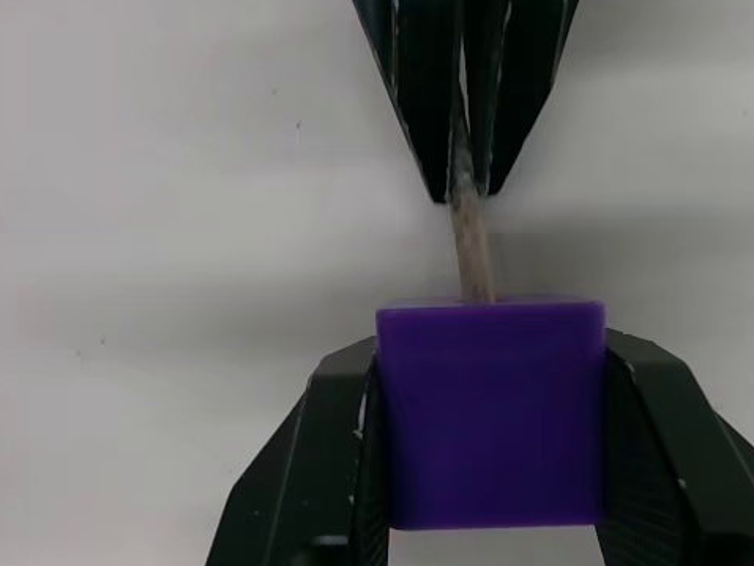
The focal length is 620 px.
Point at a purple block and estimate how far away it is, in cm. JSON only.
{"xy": [492, 387], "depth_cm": 7.8}
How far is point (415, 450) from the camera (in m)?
0.079
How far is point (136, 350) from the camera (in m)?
0.112
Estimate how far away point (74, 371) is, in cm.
11.2
